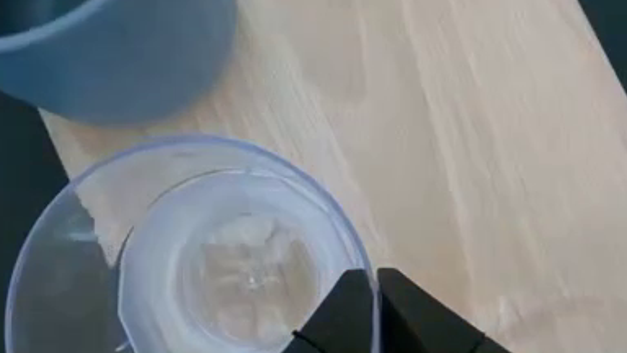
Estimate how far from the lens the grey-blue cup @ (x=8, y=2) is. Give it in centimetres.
18.5
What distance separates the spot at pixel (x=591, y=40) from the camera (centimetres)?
19.9
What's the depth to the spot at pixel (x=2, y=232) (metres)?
0.235
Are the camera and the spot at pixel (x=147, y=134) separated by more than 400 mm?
no
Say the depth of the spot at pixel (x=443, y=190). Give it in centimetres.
19.2
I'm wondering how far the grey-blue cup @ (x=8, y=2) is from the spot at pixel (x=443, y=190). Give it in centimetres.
16.7
